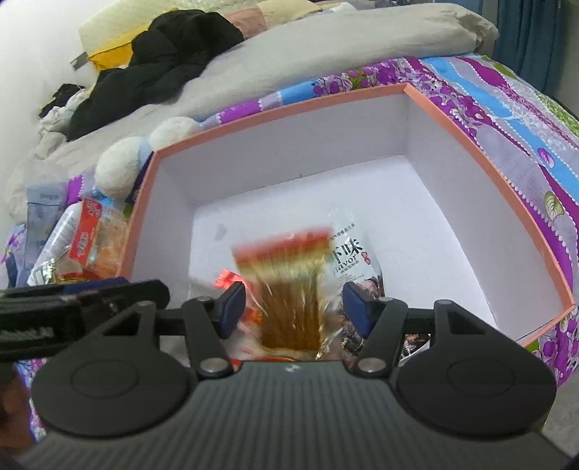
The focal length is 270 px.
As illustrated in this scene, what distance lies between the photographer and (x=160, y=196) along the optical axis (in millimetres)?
302

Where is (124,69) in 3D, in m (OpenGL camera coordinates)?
(-0.500, 0.453, -0.576)

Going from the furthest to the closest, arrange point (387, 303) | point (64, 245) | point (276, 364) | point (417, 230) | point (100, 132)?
point (100, 132), point (64, 245), point (417, 230), point (387, 303), point (276, 364)

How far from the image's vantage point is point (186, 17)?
61.5 centimetres

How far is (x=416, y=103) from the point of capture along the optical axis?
272mm

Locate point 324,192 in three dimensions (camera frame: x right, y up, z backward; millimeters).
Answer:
(40, 41, -359)

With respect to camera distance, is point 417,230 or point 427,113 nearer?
point 427,113

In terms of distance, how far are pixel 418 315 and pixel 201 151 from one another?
1.030 feet

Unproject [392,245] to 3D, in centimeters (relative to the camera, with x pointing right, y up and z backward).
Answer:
(11.1, -2.5, -29.2)

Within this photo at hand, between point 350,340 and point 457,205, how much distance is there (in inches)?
7.25

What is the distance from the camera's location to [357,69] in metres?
0.48

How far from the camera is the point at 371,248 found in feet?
0.92

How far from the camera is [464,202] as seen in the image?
0.24 metres

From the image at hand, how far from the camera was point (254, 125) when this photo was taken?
308 millimetres

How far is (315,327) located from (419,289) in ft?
0.38

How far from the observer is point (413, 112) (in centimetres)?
29.0

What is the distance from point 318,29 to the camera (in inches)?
24.39

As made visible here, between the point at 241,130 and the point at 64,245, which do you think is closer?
the point at 241,130

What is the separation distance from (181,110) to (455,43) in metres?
0.77

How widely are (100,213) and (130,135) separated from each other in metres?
0.30

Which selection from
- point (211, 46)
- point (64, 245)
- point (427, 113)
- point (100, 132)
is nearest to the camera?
point (427, 113)

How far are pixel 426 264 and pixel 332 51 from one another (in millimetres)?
495

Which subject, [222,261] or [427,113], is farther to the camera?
[222,261]
